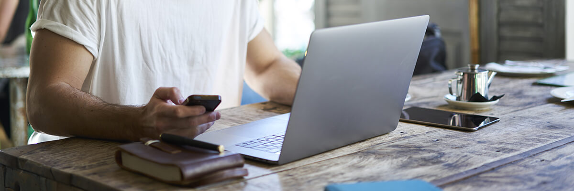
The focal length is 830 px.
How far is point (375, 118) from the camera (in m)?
1.594
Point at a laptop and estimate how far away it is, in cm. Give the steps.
Pixel: (336, 93)
Opposite edges: (245, 156), (427, 22)
Size in pixels = √((427 − 245)² + (156 − 22)²) = 226 px
Physical size ≈ 40.5 cm
Distance from the camera = focal length × physical size / size in pixels = 830 × 40.5 / 226 = 148.7 cm
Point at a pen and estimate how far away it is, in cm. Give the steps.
Pixel: (189, 142)
Opposite edges: (160, 136), (224, 149)
Size in pixels = √((224 − 160)² + (149 − 136)²) = 65 px
Physical size ≈ 11.2 cm
Distance from the camera = focal length × physical size / size in pixels = 830 × 11.2 / 65 = 143.0 cm
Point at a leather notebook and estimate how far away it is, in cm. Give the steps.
Pixel: (180, 163)
Opposite edges: (115, 156), (246, 171)
Size in pixels = √((246 − 115)² + (171 − 156)²) = 132 px
Physical size ≈ 21.4 cm
Distance from the camera = focal length × physical size / size in pixels = 830 × 21.4 / 132 = 134.6 cm
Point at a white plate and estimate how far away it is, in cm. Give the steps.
Pixel: (523, 70)
Opposite edges: (484, 68), (567, 68)
Size in pixels = 567 − 484 = 83 px
Physical size ≈ 24.5 cm
Distance from the camera = focal length × physical size / size in pixels = 830 × 24.5 / 83 = 245.0 cm
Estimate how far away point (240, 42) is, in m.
2.329
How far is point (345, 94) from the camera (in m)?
1.475
